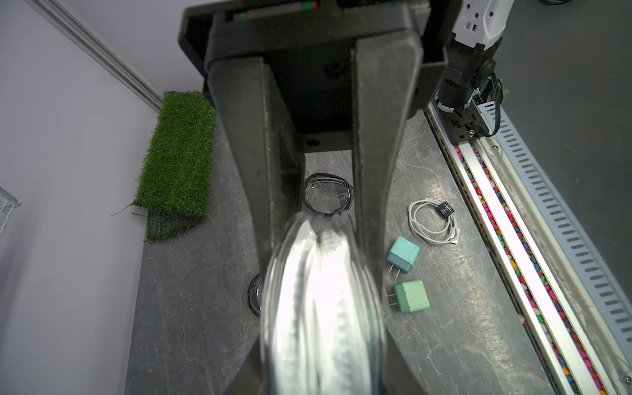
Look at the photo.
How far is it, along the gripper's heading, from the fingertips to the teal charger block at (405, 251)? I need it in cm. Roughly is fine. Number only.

23

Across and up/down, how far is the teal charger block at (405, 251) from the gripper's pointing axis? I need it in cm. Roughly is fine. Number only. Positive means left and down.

[-15, 16]

